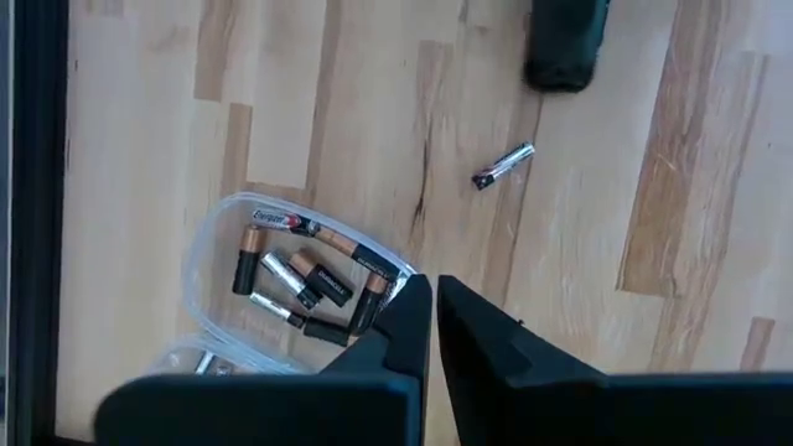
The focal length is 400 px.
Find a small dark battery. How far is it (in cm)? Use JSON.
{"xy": [373, 292], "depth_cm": 26.4}
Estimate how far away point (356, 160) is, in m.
0.272
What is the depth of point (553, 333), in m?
0.271
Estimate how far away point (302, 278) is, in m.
0.268
